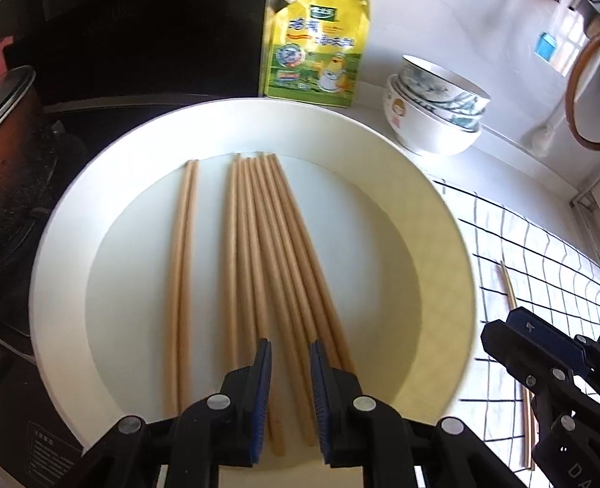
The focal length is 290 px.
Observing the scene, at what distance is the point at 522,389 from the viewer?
0.674 feet

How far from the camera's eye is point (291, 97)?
38.1cm

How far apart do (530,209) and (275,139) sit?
1.394 feet

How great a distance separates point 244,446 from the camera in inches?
2.36

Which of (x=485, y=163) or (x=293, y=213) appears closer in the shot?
(x=293, y=213)

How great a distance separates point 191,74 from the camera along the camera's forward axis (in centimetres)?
32.4

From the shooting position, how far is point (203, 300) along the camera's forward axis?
0.612 ft

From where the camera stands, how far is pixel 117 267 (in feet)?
0.618

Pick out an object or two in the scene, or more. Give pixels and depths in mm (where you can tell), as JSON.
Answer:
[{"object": "round wooden hoop", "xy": [599, 95]}, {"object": "large white plate", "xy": [433, 223], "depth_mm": 208}, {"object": "yellow seasoning pouch", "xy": [315, 48], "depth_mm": 332}]

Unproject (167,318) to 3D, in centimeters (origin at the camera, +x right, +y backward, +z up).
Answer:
(-8.9, -17.5, -4.9)

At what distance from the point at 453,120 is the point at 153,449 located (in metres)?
0.369

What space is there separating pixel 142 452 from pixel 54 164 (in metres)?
0.267

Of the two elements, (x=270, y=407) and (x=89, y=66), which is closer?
(x=270, y=407)

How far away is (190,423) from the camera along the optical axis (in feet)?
0.200

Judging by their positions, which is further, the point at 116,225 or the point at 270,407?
the point at 116,225

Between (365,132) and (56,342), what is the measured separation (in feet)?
0.893

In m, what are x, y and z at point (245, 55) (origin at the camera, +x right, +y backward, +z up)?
(-0.064, -0.301, 0.237)

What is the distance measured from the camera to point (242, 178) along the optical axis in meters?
0.245
